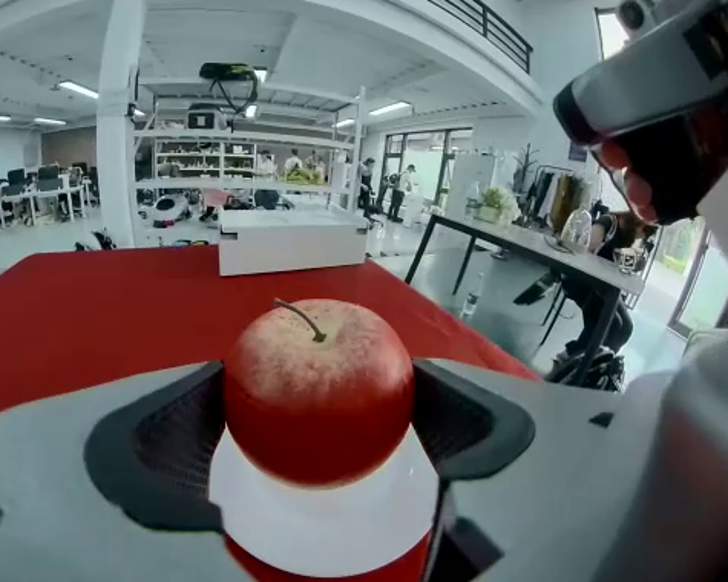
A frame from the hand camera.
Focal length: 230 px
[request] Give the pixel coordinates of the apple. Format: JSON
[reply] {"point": [318, 383]}
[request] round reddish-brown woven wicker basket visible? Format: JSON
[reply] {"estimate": false}
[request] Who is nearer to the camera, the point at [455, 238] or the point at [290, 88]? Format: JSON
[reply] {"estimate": "point at [290, 88]"}
